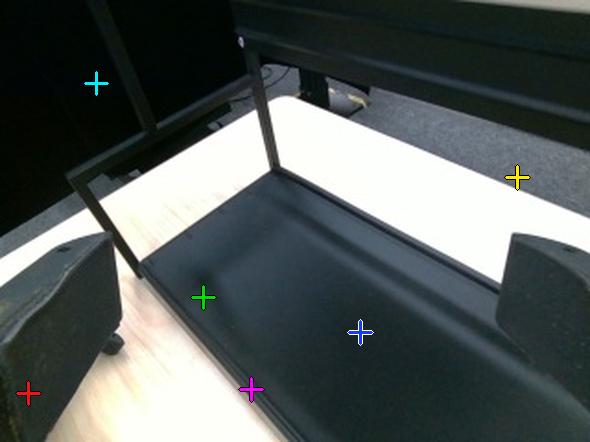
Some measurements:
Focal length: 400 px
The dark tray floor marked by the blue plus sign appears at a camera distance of 29.8 cm.
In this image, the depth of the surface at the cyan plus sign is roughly 110.9 cm.
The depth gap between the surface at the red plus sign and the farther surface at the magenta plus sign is 21.4 cm.
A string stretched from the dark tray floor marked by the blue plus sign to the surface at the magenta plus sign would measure 8.8 cm.
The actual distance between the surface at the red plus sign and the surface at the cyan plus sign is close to 124.8 cm.
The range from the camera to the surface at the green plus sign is 33.7 cm.
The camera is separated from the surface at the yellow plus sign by 130.0 cm.
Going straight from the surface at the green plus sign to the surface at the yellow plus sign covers 125.2 cm.
